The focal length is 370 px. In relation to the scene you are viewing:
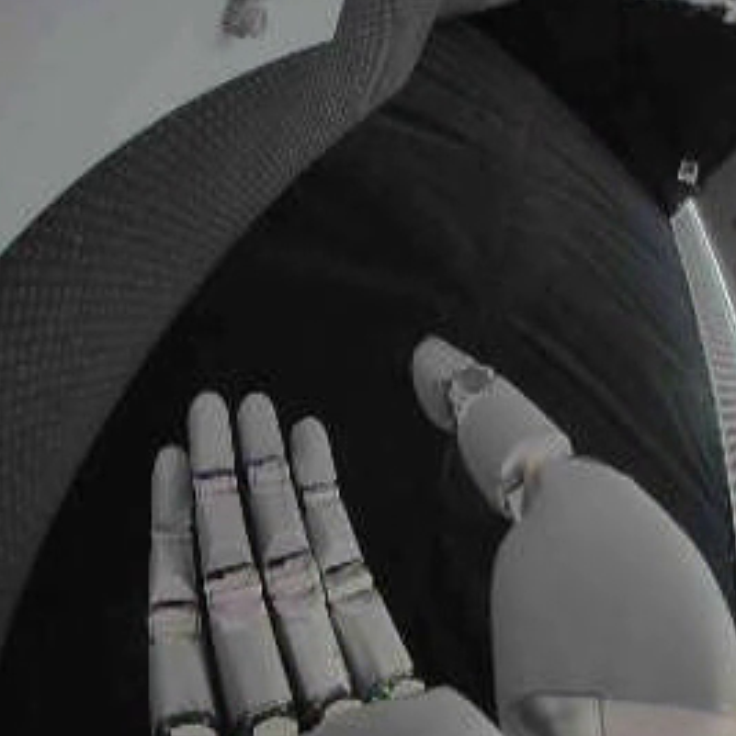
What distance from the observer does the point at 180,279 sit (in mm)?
308

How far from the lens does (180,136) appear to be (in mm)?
221

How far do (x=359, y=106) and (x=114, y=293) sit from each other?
1.492 ft

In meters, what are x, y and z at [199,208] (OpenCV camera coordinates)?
(-0.136, -0.108, 0.288)

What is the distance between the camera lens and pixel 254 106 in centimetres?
29.0

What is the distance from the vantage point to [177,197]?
252 mm

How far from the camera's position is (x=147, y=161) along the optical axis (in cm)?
20.2

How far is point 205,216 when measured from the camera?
30.3 cm

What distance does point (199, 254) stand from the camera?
0.324 meters

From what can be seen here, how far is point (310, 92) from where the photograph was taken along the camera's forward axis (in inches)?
14.60

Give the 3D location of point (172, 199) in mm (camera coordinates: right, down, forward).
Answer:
(-139, -100, 246)

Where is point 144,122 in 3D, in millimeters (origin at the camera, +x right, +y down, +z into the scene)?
(-125, -115, 182)

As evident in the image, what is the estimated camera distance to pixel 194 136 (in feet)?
0.775

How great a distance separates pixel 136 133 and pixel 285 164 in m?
0.251

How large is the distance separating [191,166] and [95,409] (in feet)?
0.506
